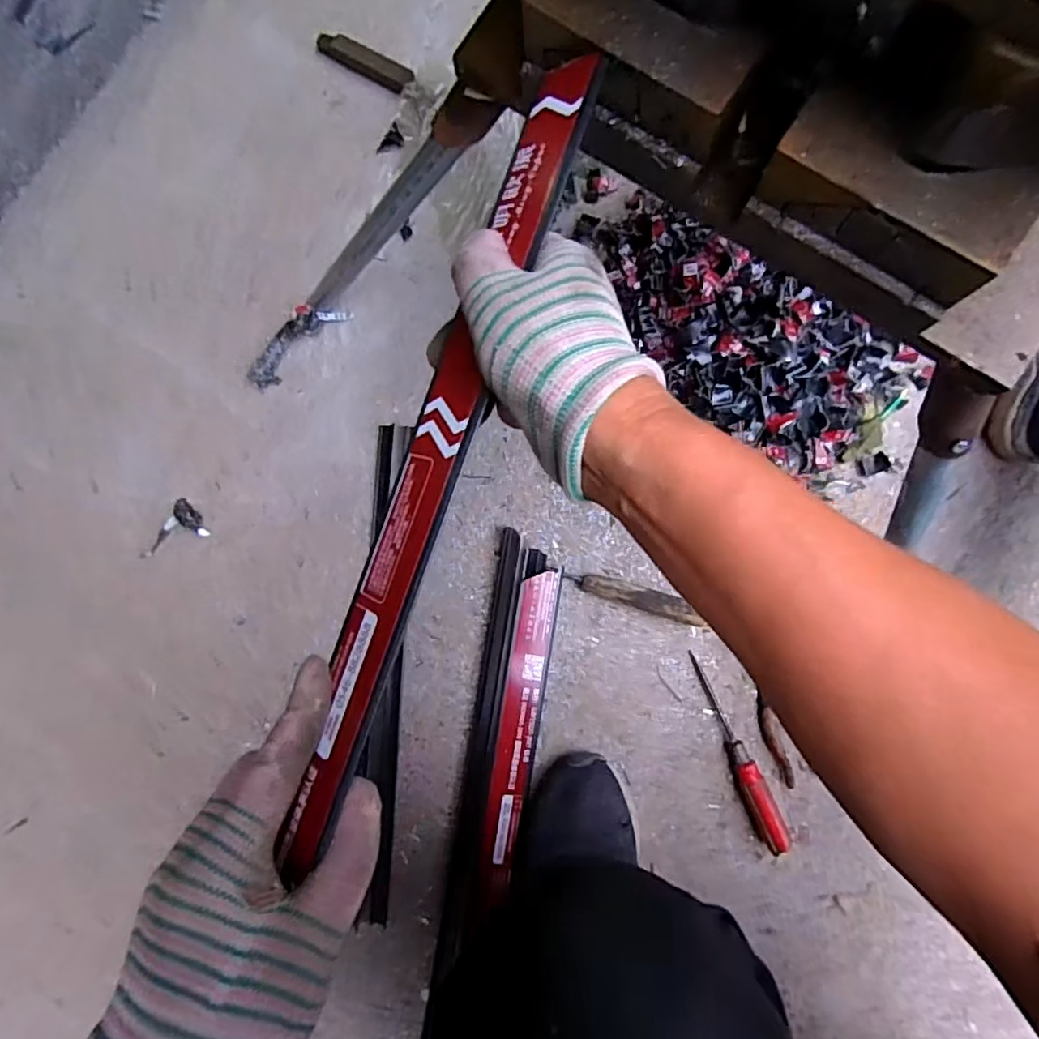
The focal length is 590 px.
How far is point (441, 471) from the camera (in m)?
0.265
